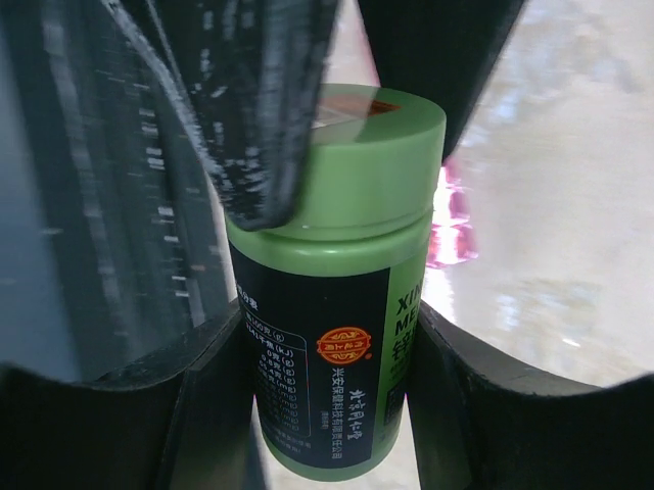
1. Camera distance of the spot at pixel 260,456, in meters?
0.364
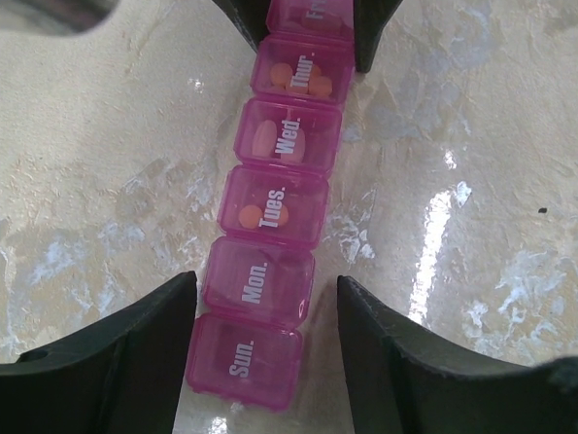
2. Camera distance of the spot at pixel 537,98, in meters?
0.166
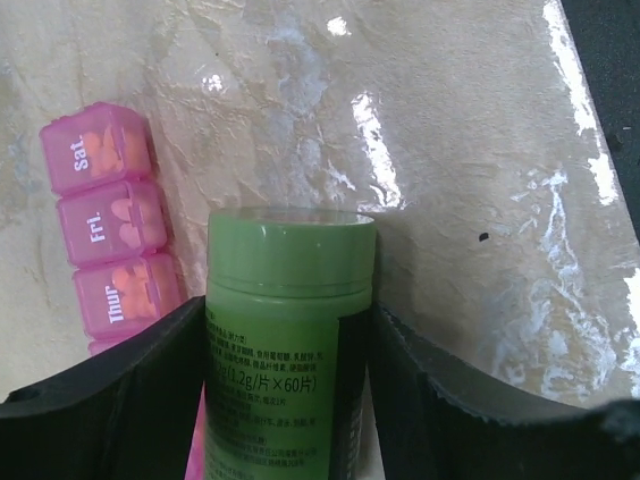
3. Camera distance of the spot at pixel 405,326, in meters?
0.116
